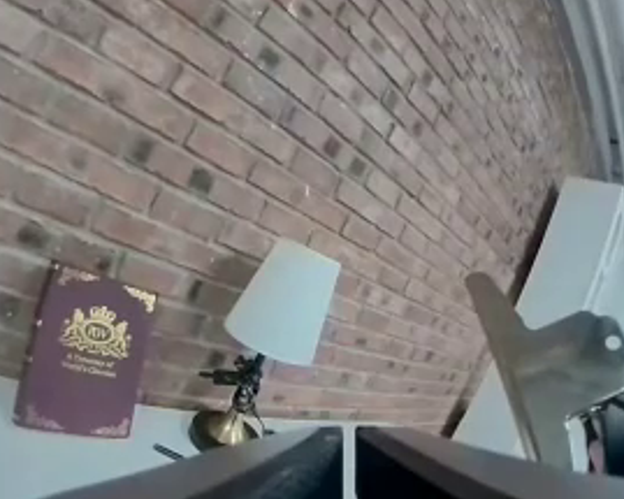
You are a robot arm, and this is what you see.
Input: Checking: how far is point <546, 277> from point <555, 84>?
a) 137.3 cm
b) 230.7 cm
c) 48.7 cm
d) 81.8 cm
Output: d) 81.8 cm
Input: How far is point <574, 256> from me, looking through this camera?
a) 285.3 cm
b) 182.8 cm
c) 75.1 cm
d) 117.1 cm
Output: d) 117.1 cm
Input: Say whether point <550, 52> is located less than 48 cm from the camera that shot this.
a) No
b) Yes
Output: a) No
